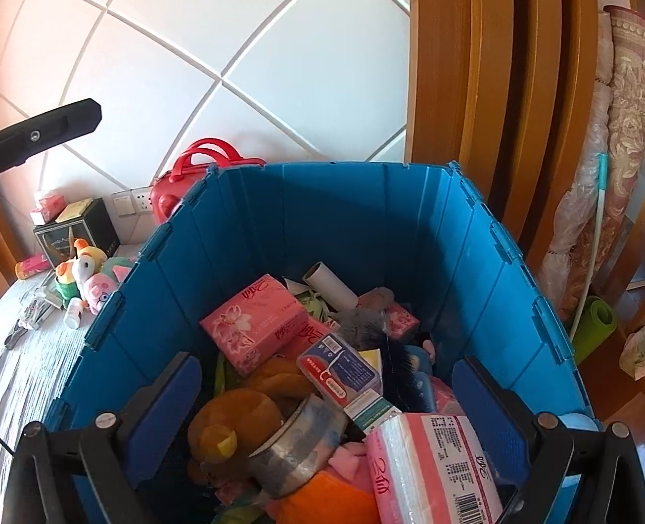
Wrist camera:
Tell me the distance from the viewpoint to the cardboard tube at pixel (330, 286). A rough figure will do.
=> About 53 centimeters
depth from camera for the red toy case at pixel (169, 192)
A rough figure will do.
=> About 62 centimeters
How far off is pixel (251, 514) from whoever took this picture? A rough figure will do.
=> About 24 centimeters
